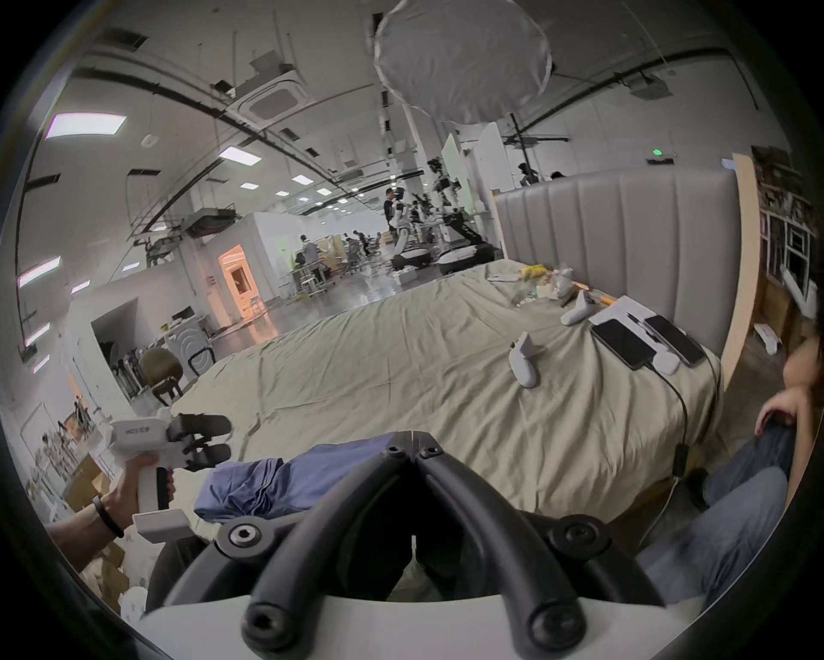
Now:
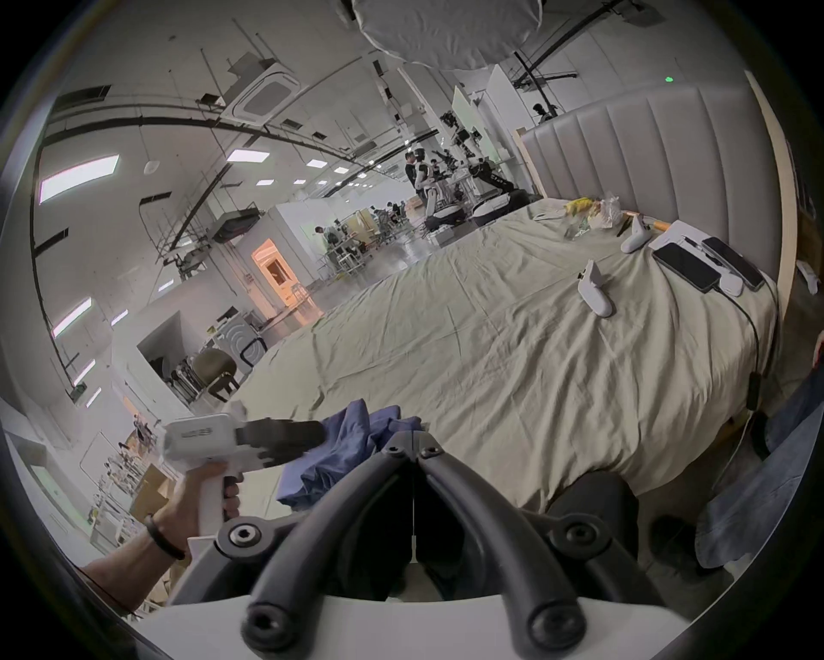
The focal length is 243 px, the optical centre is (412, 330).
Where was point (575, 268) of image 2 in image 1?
[511, 336]
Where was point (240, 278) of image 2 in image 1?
[203, 279]
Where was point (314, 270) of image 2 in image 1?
[276, 286]
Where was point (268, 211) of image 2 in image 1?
[245, 217]
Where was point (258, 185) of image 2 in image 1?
[242, 187]
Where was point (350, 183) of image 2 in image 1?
[330, 205]
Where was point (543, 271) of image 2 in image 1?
[482, 335]
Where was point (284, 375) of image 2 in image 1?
[227, 392]
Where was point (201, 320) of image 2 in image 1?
[157, 314]
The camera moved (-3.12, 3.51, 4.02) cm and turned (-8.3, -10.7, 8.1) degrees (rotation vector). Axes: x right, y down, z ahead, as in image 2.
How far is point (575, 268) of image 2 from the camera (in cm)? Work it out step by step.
In image 1: (511, 336)
Lens distortion: too large to triangulate
Estimated depth ≈ 46.0 cm
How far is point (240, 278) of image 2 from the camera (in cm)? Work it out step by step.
In image 1: (203, 279)
Lens distortion: too large to triangulate
Estimated depth ≈ 673.0 cm
